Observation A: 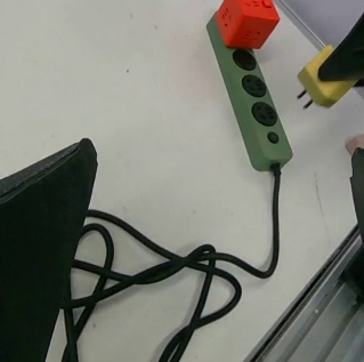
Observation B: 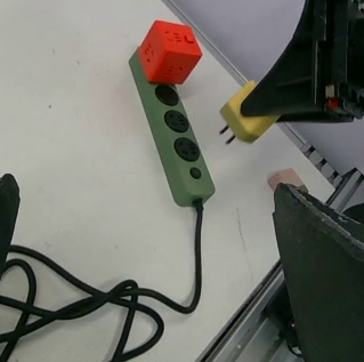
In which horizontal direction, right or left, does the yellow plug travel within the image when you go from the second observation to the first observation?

right

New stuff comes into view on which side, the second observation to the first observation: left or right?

left

